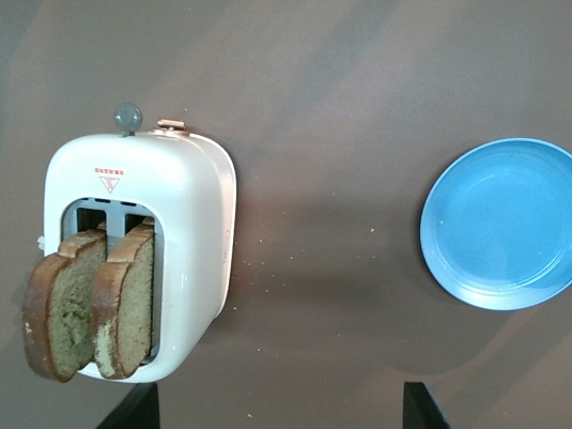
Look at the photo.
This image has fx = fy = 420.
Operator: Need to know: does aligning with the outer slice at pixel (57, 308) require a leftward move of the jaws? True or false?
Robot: true
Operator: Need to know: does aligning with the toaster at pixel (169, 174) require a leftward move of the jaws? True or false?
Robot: true
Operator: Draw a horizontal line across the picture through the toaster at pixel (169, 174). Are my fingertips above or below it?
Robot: below
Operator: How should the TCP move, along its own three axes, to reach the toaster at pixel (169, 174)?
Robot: 0.103 m left, then 0.094 m up, then 0.179 m forward
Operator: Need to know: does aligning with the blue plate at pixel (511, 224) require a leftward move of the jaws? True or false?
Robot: false
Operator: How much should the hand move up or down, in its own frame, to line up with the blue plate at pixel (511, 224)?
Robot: 0.045 m up
